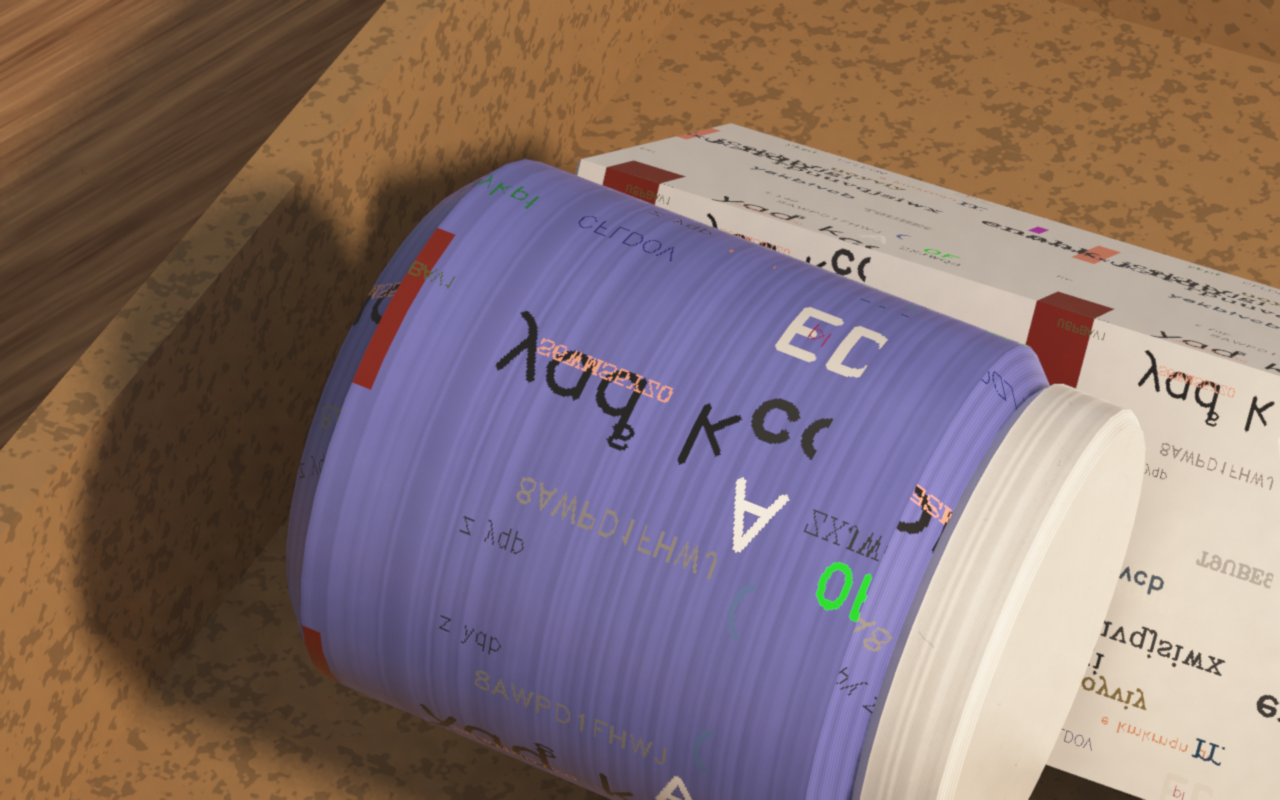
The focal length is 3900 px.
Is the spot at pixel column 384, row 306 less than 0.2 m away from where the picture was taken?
no

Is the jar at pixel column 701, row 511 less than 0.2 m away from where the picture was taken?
no

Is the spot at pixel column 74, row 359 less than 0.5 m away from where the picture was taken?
no

